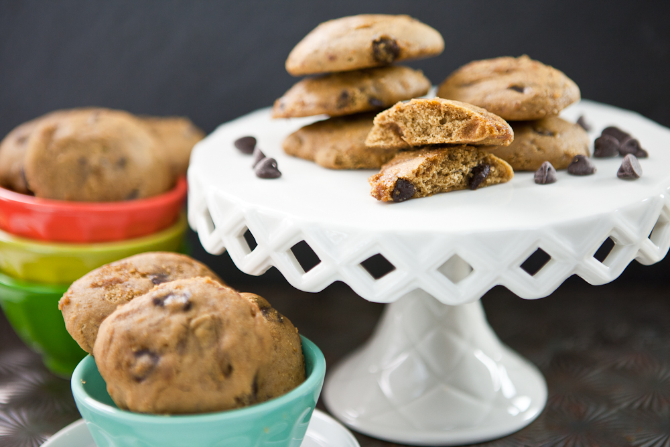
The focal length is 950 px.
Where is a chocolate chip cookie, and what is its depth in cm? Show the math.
Pixel: (184, 350)
Edges: (96, 358), (271, 342)
Apparent span = √((271 − 96)² + (358 − 342)²) = 176 px
True span ≈ 5.9 cm
Distance from the camera = focal length × true span ÷ apparent span = 950 × 5.9 ÷ 176 = 31.8 cm
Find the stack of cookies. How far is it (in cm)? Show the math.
Pixel: (353, 85)
Edges: (297, 156), (407, 15)
Apparent span = √((407 − 297)² + (156 − 15)²) = 179 px
True span ≈ 7.2 cm
Distance from the camera = focal length × true span ÷ apparent span = 950 × 7.2 ÷ 179 = 38.2 cm
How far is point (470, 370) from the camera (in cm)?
43.5
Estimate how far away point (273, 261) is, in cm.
34.4
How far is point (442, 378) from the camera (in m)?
0.433
